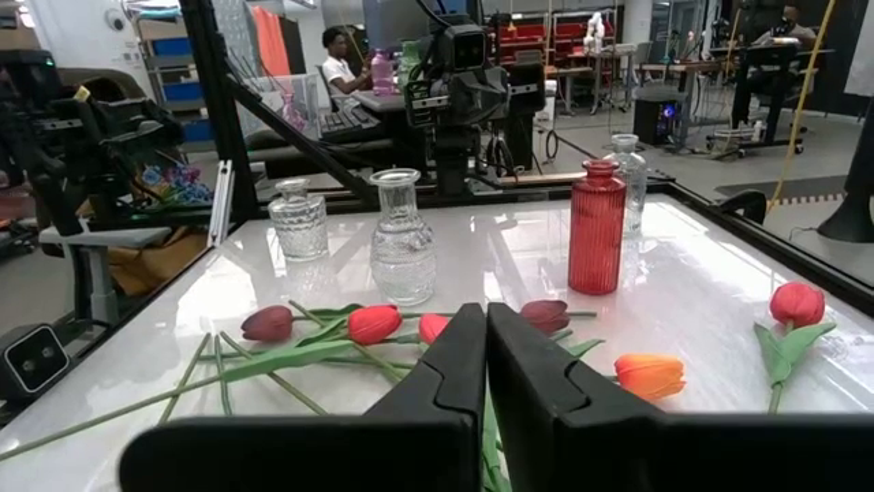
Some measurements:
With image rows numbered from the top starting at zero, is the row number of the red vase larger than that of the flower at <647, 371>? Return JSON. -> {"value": "no"}
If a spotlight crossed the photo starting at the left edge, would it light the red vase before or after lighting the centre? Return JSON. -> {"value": "after"}
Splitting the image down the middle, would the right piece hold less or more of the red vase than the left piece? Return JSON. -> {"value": "more"}
